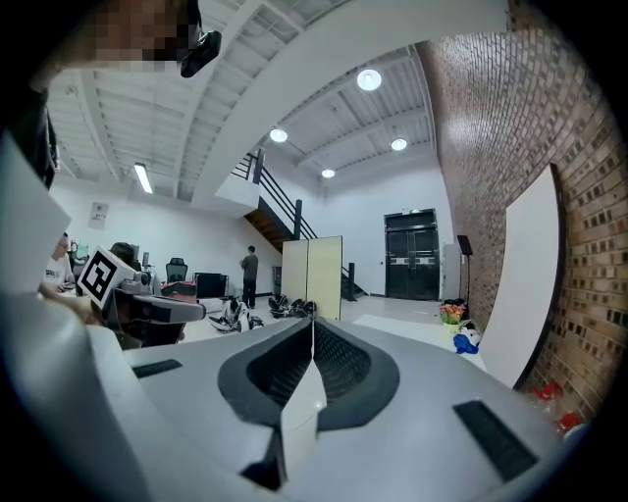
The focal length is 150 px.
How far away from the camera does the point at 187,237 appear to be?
3.210 metres

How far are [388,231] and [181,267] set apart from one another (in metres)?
6.719

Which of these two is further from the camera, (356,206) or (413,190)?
(356,206)

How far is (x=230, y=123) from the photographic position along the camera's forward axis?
113.8 centimetres

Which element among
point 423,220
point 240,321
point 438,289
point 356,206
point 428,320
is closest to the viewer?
point 240,321

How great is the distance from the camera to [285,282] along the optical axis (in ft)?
12.693

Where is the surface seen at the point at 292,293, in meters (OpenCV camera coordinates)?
(-0.550, 1.207, 3.671)

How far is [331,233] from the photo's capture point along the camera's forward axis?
6965mm

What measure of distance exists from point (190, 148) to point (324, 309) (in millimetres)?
3988

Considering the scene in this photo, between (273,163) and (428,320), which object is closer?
(428,320)

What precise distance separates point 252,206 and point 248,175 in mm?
866

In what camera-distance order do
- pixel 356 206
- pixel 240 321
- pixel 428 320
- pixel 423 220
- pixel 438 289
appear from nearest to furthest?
pixel 240 321, pixel 428 320, pixel 438 289, pixel 423 220, pixel 356 206

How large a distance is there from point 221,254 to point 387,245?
228.65 inches

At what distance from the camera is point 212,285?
10.616 feet

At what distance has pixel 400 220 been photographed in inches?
205.65

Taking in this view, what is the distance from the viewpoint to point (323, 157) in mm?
6109

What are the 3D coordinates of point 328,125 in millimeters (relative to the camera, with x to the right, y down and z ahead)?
(498, -4325, 4392)

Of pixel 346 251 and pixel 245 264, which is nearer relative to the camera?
pixel 245 264

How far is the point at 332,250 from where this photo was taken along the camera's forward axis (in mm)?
3174

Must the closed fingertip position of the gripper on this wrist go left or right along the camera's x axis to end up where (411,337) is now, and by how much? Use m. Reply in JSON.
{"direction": "right", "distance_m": 0.589}

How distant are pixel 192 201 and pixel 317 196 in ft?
17.983

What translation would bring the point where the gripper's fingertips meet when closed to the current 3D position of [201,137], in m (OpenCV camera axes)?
(-1.657, -1.669, 1.451)

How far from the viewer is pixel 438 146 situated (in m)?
3.682

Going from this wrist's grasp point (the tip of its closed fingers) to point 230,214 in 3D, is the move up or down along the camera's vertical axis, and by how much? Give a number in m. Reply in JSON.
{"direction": "up", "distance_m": 0.980}

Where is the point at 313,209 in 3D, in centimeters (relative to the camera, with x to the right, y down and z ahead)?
(-3.7, -177.4, 682.9)

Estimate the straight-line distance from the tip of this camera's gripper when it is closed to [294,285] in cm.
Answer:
371.3

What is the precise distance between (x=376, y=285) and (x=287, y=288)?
364.6 centimetres
